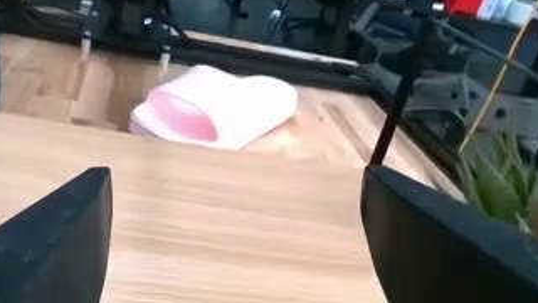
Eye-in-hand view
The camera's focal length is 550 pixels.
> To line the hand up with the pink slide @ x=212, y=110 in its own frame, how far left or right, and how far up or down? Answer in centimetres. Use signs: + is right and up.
0.7, -13.8
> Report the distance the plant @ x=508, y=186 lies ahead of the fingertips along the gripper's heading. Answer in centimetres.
21.9
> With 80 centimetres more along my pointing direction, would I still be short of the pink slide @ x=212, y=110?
no
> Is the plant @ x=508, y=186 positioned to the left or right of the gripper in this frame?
right
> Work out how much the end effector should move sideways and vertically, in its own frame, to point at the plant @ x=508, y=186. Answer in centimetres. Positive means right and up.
19.7, -12.6
